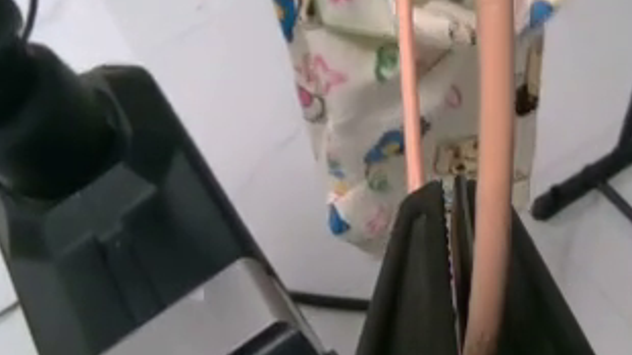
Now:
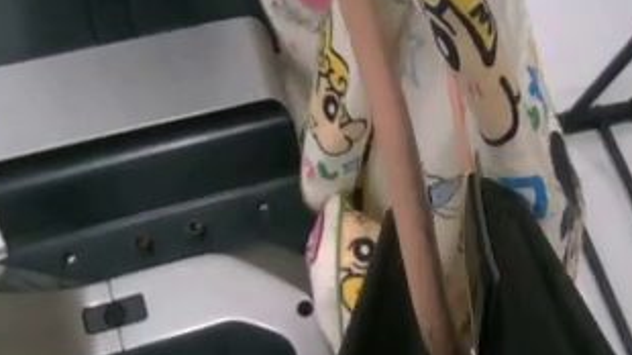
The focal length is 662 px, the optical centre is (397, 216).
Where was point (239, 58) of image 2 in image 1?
[245, 295]
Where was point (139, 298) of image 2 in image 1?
out of view
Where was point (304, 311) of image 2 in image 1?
out of view
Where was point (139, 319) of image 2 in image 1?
out of view
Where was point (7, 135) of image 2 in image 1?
out of view
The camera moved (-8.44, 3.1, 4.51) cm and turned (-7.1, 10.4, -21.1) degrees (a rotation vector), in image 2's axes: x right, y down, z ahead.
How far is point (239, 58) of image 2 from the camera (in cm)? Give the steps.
In image 1: (245, 295)
Lens distortion: small
With the camera's turn undone = (245, 295) rotated by (7.1, -10.4, 21.1) degrees = (110, 130)
Disparity in x = 110 − 239 = -129 px
Pixels from centre = 110 − 397 = -287 px
Depth = (focal length × move right − pixels from centre × move ahead) ÷ disparity = (662 × (-8.44) − (-287) × 4.51) ÷ (-129) = (-5587.28 − (-1294.37)) ÷ (-129) = -4292.91 ÷ (-129) = 33.3 cm
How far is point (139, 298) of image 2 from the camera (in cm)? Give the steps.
In image 1: out of view, so can't triangulate
Depth by eye ≈ 29.9 cm
